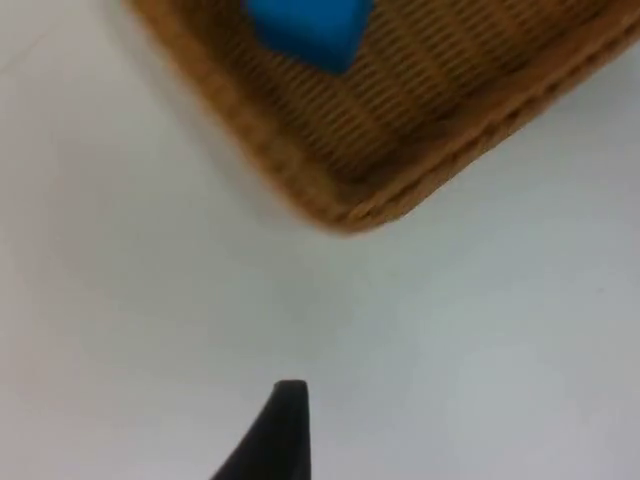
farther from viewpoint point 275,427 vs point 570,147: point 570,147
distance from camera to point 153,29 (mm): 285
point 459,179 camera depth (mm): 349
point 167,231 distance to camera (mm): 338
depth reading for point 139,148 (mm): 341
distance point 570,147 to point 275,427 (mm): 310
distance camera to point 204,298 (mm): 335
